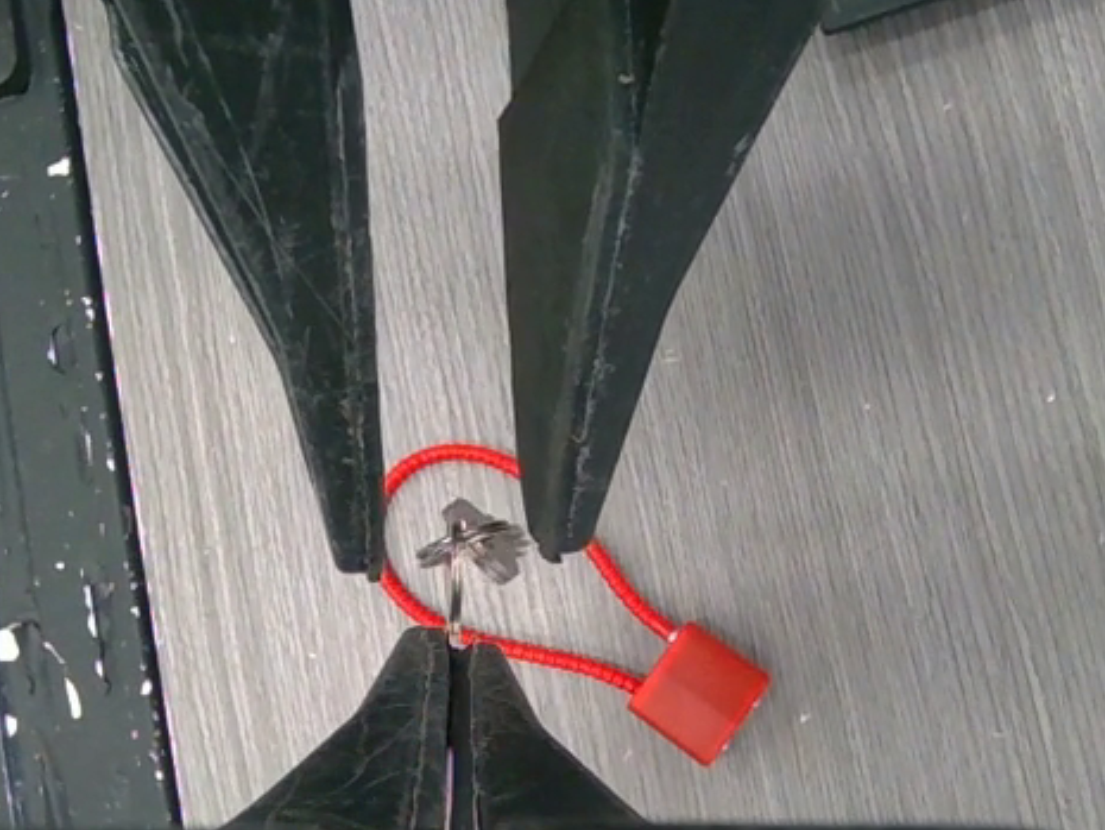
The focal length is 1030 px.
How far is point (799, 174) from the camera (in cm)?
32.7
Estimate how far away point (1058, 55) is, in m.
0.313
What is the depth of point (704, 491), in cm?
32.9
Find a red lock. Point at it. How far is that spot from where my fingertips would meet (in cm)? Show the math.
Where the fingertips would meet: pixel (452, 659), depth ≈ 14.9 cm
Red lock: pixel (695, 700), depth ≈ 30.9 cm
Forward = object depth - fingertip depth = 30.9 - 14.9 = 16.0 cm
Right of the fingertips ≈ 6.9 cm
Down from the fingertips ≈ 3.0 cm
Distance = √(forward² + right² + down²) = √(16.0² + 6.9² + 3.0²) = 17.7 cm
